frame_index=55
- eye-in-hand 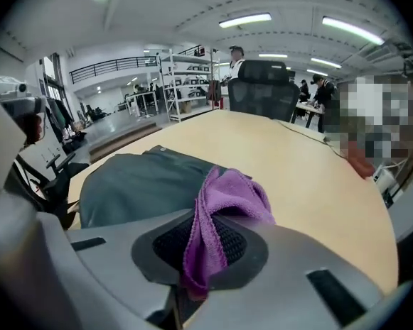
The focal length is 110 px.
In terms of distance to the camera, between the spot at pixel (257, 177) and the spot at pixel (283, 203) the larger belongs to the spot at pixel (257, 177).
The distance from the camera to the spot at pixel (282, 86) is 20.8 inches.
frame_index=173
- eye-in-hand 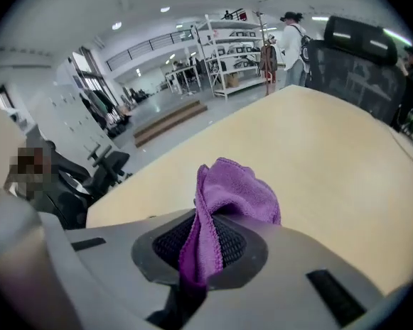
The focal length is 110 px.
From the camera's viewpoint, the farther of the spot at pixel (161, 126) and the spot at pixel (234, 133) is the spot at pixel (161, 126).
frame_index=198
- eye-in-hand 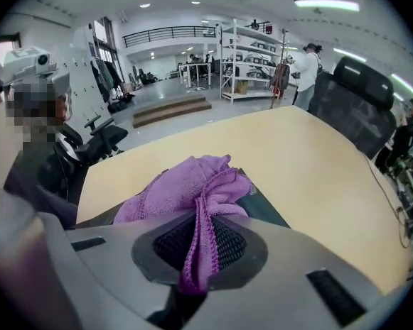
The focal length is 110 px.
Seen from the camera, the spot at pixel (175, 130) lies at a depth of 75.4 inches.
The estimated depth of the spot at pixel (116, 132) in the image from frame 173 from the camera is 102.1 inches.
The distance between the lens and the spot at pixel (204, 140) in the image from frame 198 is 11.4 inches.
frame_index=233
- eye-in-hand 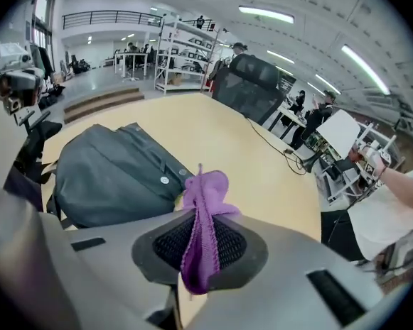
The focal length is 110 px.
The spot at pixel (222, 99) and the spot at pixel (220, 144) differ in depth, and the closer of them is the spot at pixel (220, 144).
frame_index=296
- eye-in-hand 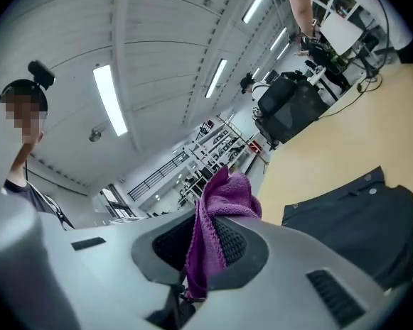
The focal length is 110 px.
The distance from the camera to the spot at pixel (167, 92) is 82.7 inches.
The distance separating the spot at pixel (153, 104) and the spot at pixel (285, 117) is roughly 98.6 inches.
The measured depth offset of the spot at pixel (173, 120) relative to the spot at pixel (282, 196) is 108.3 inches.
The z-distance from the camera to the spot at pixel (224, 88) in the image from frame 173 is 91.1 inches.
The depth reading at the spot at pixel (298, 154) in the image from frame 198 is 9.5 inches.
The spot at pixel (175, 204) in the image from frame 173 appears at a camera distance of 6.9 inches.
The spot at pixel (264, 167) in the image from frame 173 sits 6.8 inches from the camera.
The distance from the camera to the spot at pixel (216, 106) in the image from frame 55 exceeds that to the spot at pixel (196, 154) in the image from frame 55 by 139.4 inches.
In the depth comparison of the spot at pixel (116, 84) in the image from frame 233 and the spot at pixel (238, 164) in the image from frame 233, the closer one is the spot at pixel (238, 164) in the image from frame 233.
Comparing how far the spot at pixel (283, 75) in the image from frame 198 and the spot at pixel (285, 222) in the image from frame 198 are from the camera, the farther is the spot at pixel (283, 75) in the image from frame 198.
